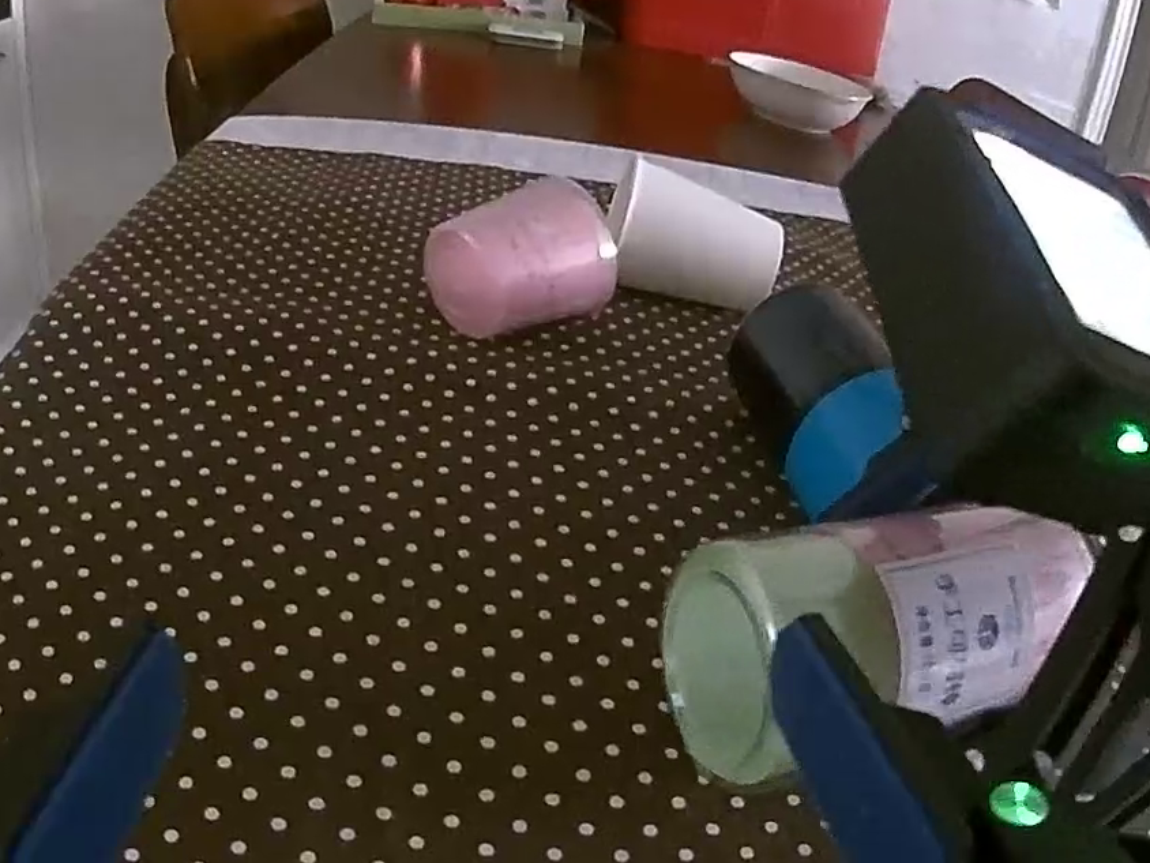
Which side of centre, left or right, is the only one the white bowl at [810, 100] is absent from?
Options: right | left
left

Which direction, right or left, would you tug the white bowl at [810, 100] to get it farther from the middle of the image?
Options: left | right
right

